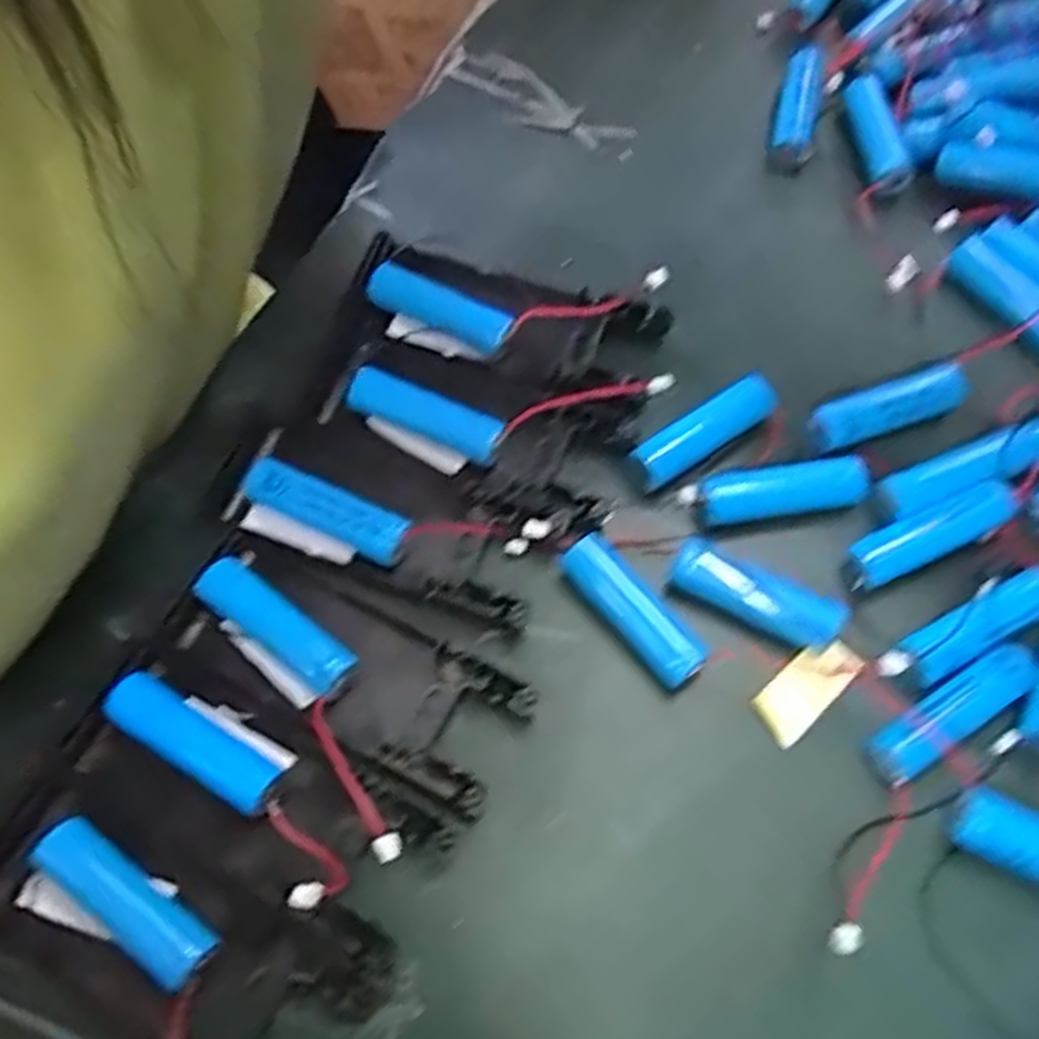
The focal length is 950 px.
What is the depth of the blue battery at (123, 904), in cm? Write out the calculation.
Edges: (47, 831), (198, 968)
True size ≈ 5.0 cm
Apparent size = sqrt((198 - 47)^2 + (968 - 831)^2) = 204 px
Distance from the camera = focal length * true size / apparent size = 950 * 5.0 / 204 = 23.3 cm
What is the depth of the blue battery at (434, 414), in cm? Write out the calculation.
Edges: (350, 382), (498, 445)
True size ≈ 5.0 cm
Apparent size = sqrt((498 - 350)^2 + (445 - 382)^2) = 161 px
Distance from the camera = focal length * true size / apparent size = 950 * 5.0 / 161 = 29.5 cm
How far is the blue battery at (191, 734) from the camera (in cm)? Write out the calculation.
Edges: (113, 687), (268, 796)
True size ≈ 5.0 cm
Apparent size = sqrt((268 - 113)^2 + (796 - 687)^2) = 189 px
Distance from the camera = focal length * true size / apparent size = 950 * 5.0 / 189 = 25.1 cm
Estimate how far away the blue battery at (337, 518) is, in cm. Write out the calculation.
Edges: (246, 473), (401, 545)
True size ≈ 5.0 cm
Apparent size = sqrt((401 - 246)^2 + (545 - 473)^2) = 171 px
Distance from the camera = focal length * true size / apparent size = 950 * 5.0 / 171 = 27.8 cm
